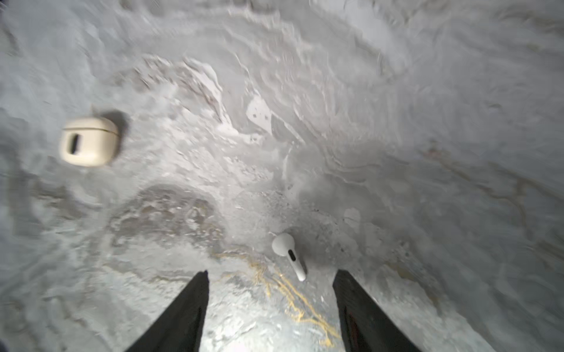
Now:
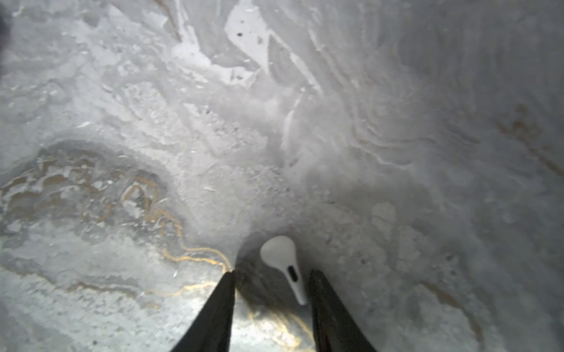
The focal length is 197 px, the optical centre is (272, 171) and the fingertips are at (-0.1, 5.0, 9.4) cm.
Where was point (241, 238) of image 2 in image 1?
[260, 238]
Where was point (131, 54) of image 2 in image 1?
[193, 132]
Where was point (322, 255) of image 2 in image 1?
[313, 247]
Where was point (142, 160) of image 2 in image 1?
[199, 193]
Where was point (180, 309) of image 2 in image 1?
[220, 292]
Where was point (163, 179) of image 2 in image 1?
[210, 204]
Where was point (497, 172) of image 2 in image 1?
[425, 182]
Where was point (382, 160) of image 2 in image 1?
[346, 180]
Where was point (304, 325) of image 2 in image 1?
[305, 300]
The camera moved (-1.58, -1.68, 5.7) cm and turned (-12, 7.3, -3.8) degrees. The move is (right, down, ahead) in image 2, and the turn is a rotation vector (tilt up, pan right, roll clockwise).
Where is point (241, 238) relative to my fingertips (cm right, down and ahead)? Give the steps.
In image 1: (260, 238)
Lens distortion: small
Without the rotation = (260, 238) rotated by (12, -7.3, 3.8) degrees = (233, 193)
Parallax in y = 193 - 238 = -45 px
Pixels from centre = 193 - 171 = 22 px
Depth = (focal length * move down - pixels from centre * move ahead) / parallax = (197 * (-1.68) - 22 * 5.7) / (-45) = (-330.96 - 125.4) / (-45) = -456.36 / (-45) = 10.1 cm
Right of the camera: about -1.6 cm
Down from the camera: about 3.2 cm
From the fingertips = (right, down, depth) - fingertips = (-1.6, 3.2, 10.1) - (-0.1, 5.0, 9.4) = (-1.5, -1.8, 0.7) cm
Between the fingers? maybe
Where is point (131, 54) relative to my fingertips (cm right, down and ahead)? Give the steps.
In image 1: (193, 132)
Lens distortion: small
Without the rotation = (193, 132) rotated by (12, -7.3, 3.8) degrees = (160, 75)
Parallax in x = 160 - 131 = 29 px
Pixels from centre = 160 - 272 = -112 px
Depth = (focal length * move right - pixels from centre * move ahead) / parallax = (197 * (-1.58) - (-112) * 5.7) / 29 = (-311.26 - (-638.4)) / 29 = 327.14 / 29 = 11.3 cm
Right of the camera: about -8.1 cm
Down from the camera: about -6.3 cm
From the fingertips = (right, down, depth) - fingertips = (-8.1, -6.3, 11.3) - (-0.1, 5.0, 9.4) = (-8.0, -11.3, 1.9) cm
Between the fingers? no
